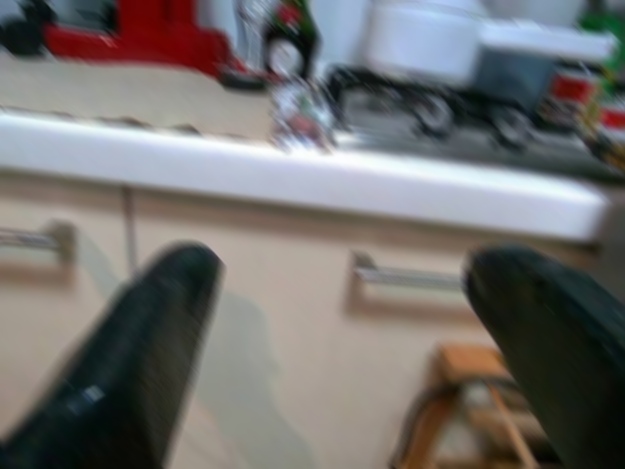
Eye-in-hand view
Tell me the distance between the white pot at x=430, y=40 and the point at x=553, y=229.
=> roughly 34.9 cm
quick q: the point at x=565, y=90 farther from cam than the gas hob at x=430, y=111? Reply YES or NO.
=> YES
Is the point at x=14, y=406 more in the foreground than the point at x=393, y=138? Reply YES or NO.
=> NO
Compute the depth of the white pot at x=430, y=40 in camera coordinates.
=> roughly 53.8 cm
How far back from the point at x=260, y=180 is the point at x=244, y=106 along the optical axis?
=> roughly 13.4 cm
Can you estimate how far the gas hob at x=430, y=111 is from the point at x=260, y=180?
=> roughly 20.0 cm
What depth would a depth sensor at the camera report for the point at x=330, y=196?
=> roughly 29.0 cm
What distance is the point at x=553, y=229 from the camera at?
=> roughly 30.7 cm
